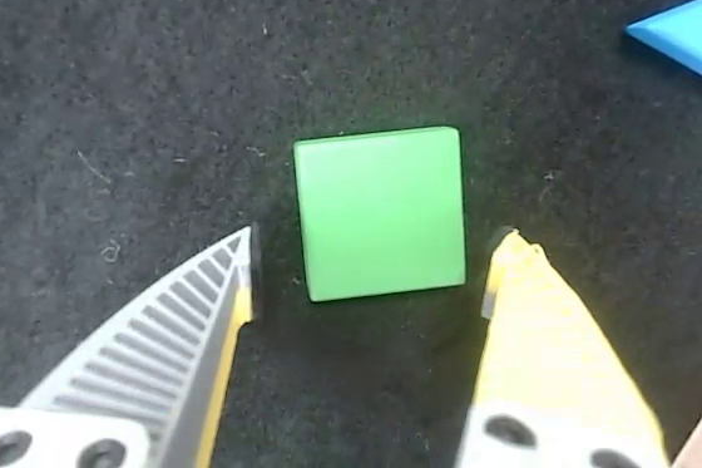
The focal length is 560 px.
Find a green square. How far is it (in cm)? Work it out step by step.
Location: (379, 211)
Edge pixels: (299, 222), (462, 204)
Size in the image = √((462 − 299)² + (222 − 204)²) = 164 px
True size ≈ 3.8 cm
Depth = focal length × true size ÷ size in the image = 560 × 3.8 ÷ 164 = 13.0 cm
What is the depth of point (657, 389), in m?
0.151
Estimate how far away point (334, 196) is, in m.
0.129
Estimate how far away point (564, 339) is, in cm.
9.4
